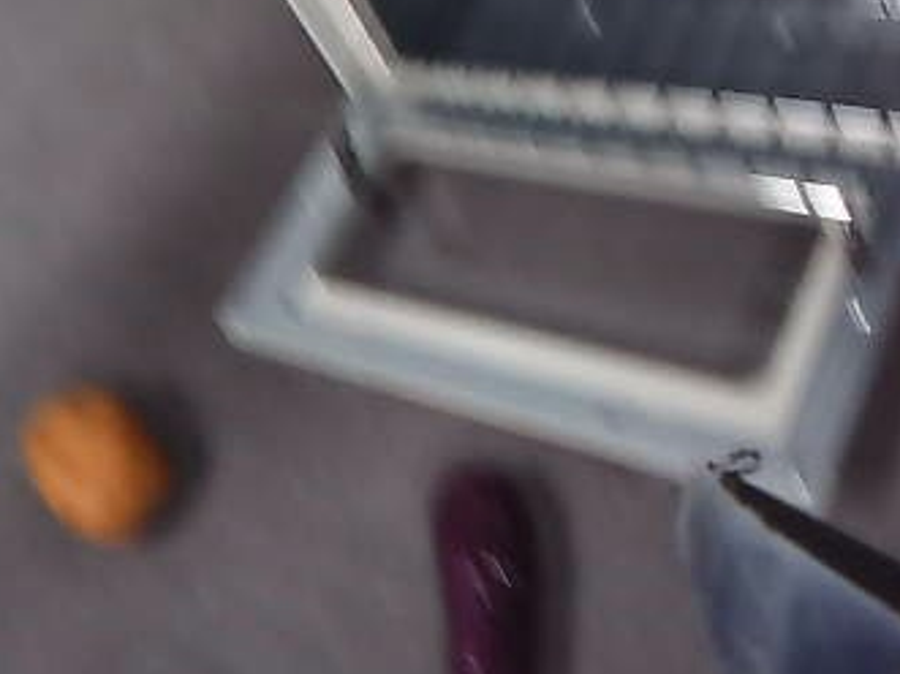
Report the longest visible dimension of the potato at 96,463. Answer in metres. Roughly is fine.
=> It comes to about 0.08 metres.
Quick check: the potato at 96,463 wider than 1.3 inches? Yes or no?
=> yes
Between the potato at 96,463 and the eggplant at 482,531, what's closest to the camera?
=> the eggplant
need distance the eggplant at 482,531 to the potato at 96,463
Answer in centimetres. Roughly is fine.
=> I get 19 centimetres.
